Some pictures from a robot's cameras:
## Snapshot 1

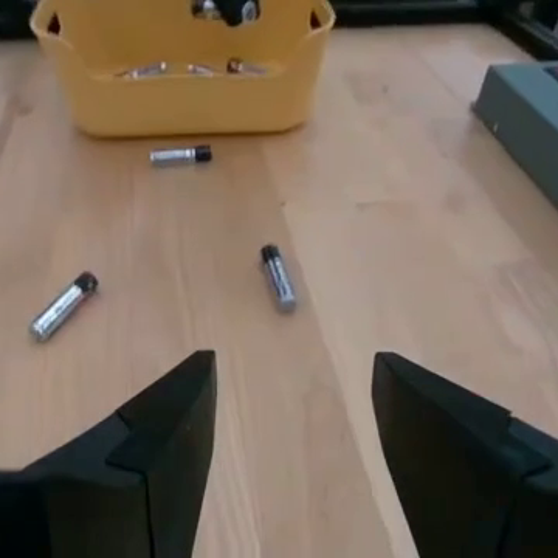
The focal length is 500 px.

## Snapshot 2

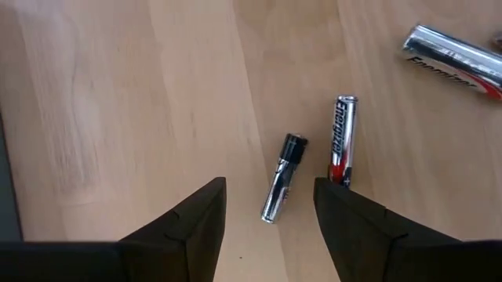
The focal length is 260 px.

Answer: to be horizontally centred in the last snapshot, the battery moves left.
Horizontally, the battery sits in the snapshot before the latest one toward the left.
